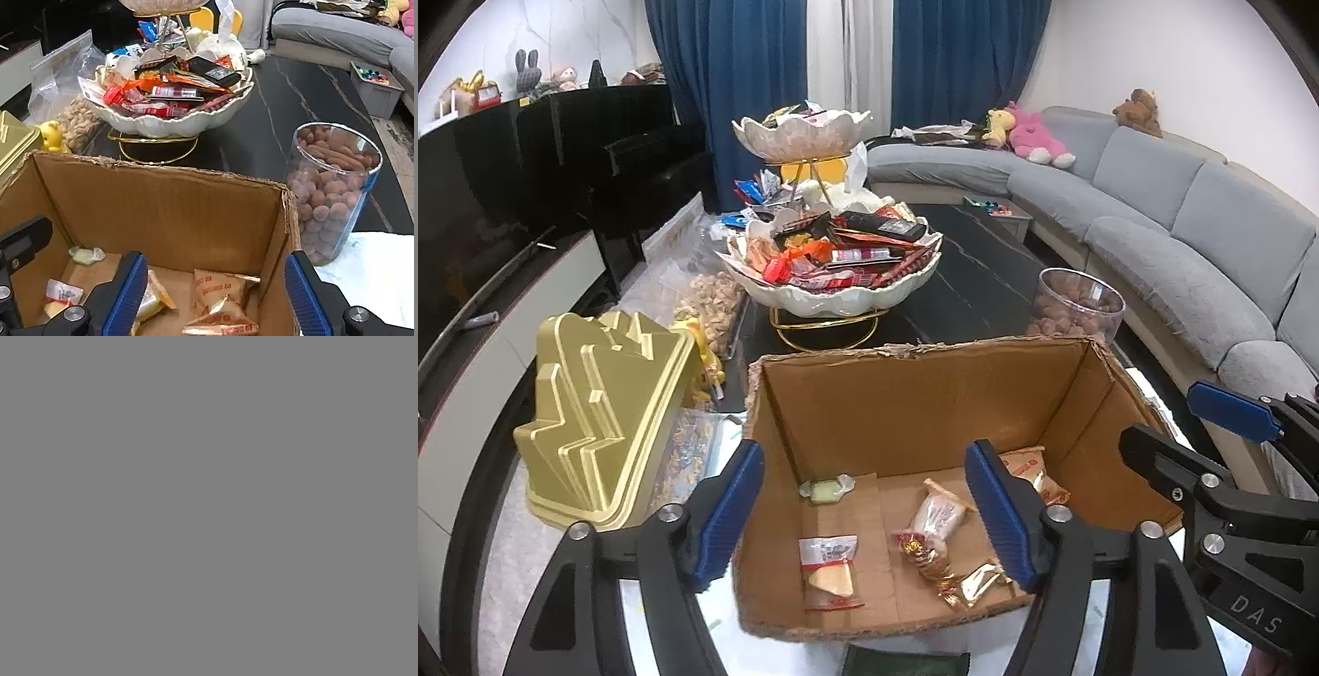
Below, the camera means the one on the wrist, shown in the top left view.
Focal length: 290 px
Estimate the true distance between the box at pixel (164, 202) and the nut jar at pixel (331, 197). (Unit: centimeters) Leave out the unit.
15.7
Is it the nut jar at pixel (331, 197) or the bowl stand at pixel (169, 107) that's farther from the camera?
bowl stand
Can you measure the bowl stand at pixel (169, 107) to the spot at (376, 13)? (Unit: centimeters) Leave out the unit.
203.4
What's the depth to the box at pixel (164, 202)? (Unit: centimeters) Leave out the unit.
24.2
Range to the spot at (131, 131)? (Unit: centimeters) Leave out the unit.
40.3
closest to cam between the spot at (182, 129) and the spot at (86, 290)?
spot at (86, 290)
